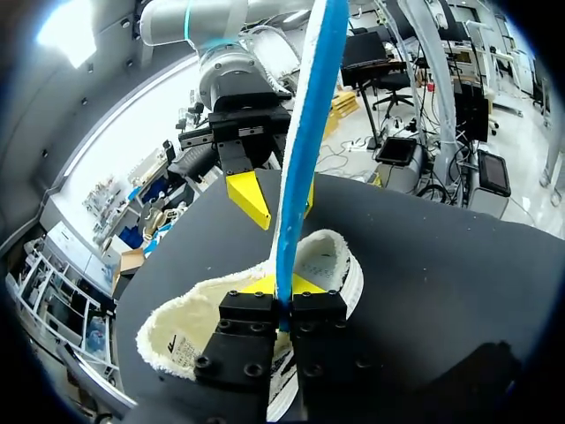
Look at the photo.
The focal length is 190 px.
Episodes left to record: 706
> Estimate the extra distance from the camera to point 188,173 compared with the shoe at 176,330. Give it in millimetres. Roughly is fine. Don't use digits.
nine hundred ninety millimetres
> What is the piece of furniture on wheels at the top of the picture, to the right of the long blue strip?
An office chair.
> Estimate how far from the lens the point at 305,140 is. Give it in millimetres. Roughly is fine. Don't use digits.
forty-nine millimetres
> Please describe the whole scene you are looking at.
My gripper is at a dark tabletop with a fleecy, off-white shoe-like item on it, and a long blue and white strip rises from between my fingertips. Across the table is another robot arm with yellow fingertips. Behind it is a cluttered, lab-like room with shelves, a chair, cables and equipment.
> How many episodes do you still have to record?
706 episodes.
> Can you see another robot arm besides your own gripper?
Yes, there is one.
> Need depth of point 141,268 from the camera. Give it in millimetres. Roughly is fine. Don't use digits.
four hundred thirty-eight millimetres
